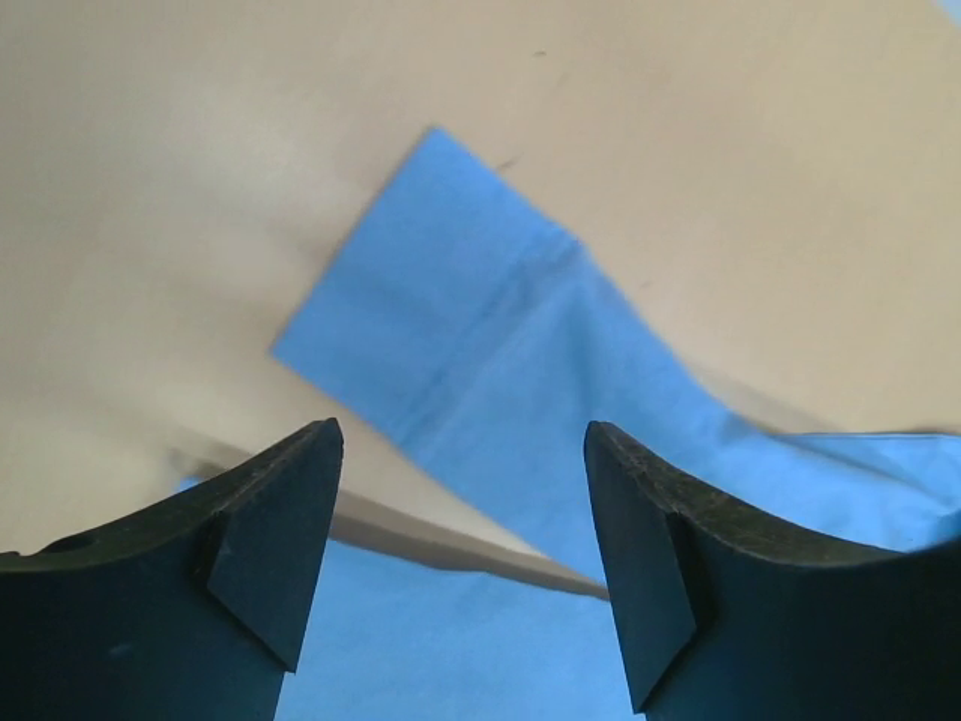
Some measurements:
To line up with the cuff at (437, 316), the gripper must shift left.
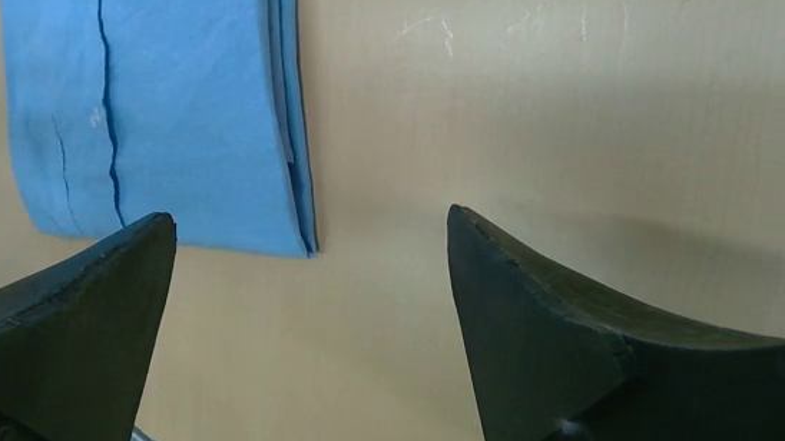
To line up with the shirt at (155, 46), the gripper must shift left.
